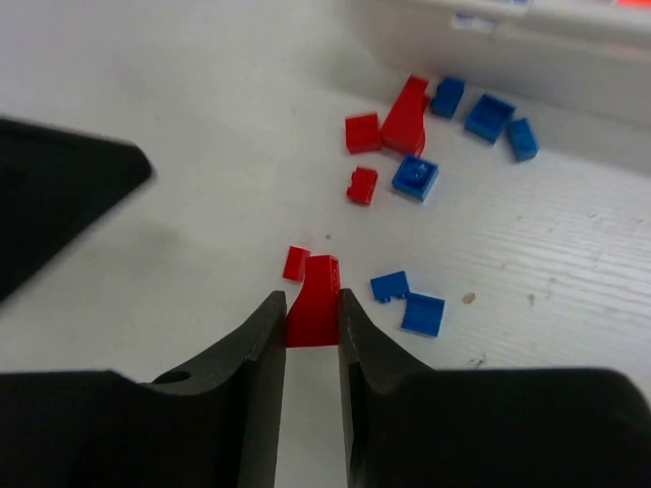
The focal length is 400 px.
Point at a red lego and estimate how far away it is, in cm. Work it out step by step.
Location: (312, 327)
Edge pixels: (311, 346), (315, 256)
Size in pixels = √((315 − 311)² + (346 − 256)²) = 90 px
True size ≈ 3.4 cm
Distance from the camera = focal length × true size ÷ size in pixels = 400 × 3.4 ÷ 90 = 15.1 cm
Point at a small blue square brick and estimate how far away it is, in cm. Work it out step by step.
Location: (417, 173)
Edge pixels: (407, 193), (423, 159)
Size in pixels = √((423 − 407)² + (193 − 159)²) = 38 px
True size ≈ 1.7 cm
Distance from the camera = focal length × true size ÷ size in pixels = 400 × 1.7 ÷ 38 = 17.9 cm
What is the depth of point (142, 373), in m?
0.214
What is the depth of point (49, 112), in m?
0.273
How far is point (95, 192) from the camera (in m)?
0.113
